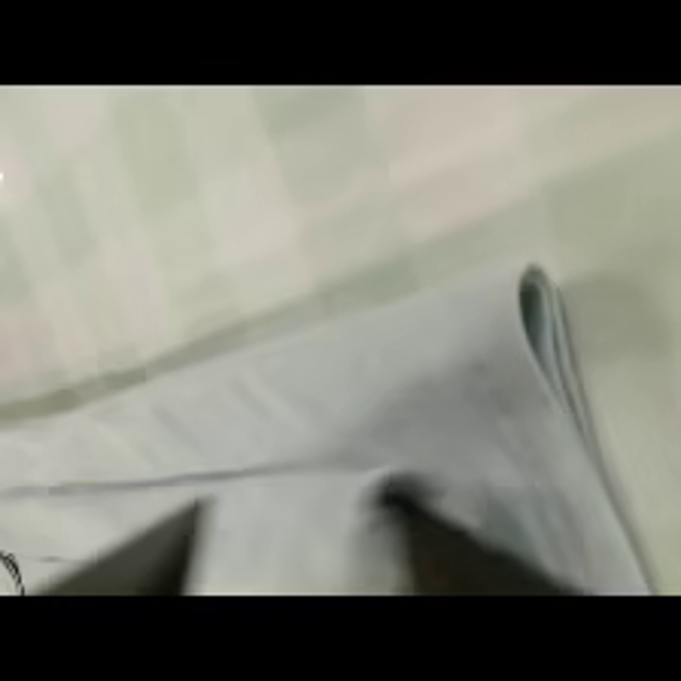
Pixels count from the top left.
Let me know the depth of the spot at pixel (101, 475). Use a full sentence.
The spot at pixel (101, 475) sits 377 mm from the camera.
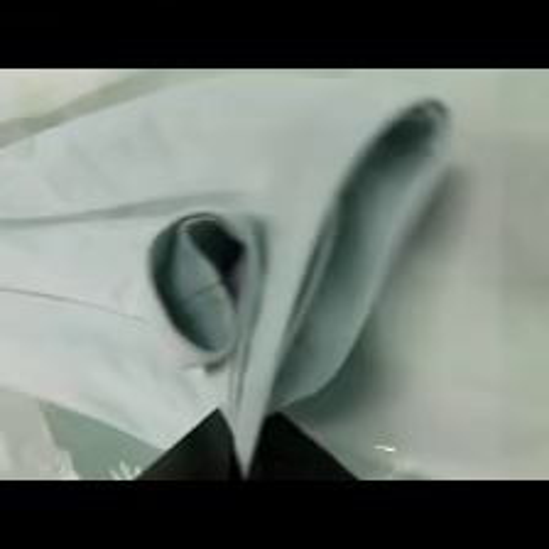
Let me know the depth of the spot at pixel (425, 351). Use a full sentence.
The spot at pixel (425, 351) sits 190 mm from the camera.
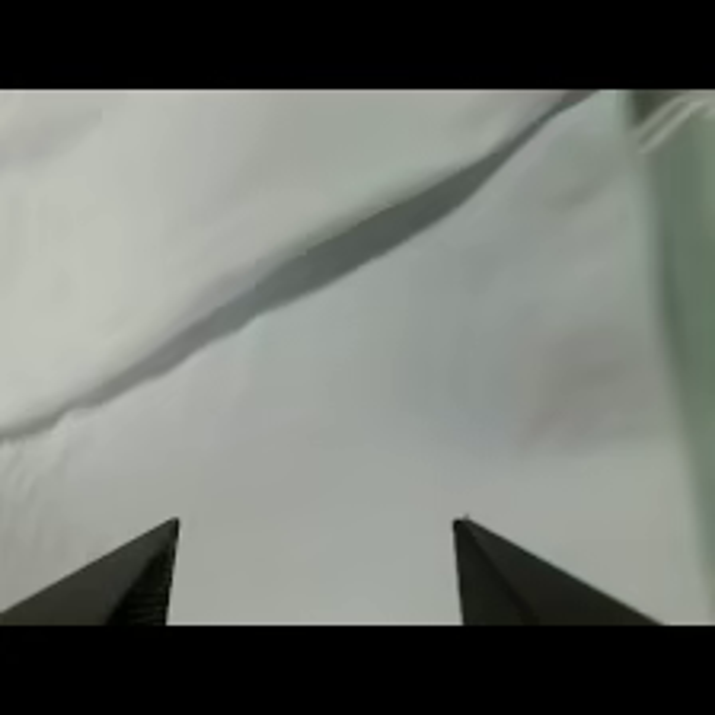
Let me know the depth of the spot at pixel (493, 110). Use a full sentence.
The spot at pixel (493, 110) sits 216 mm from the camera.
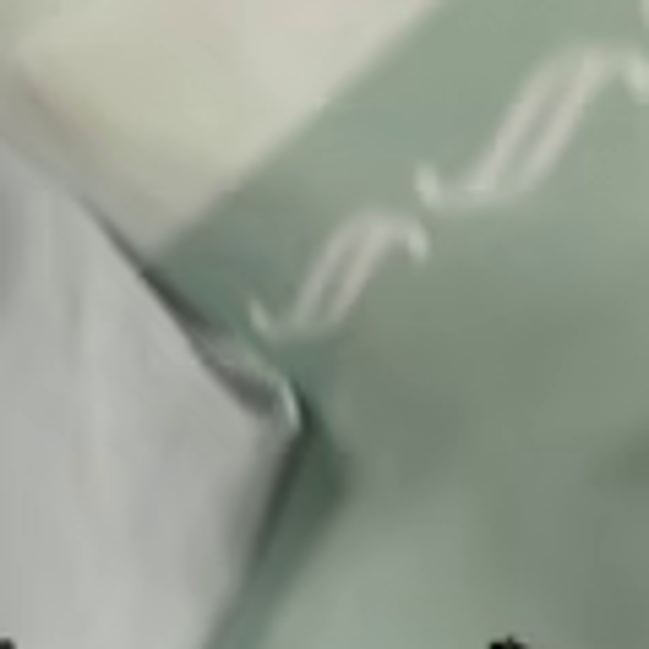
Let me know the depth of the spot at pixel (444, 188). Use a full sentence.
The spot at pixel (444, 188) sits 176 mm from the camera.
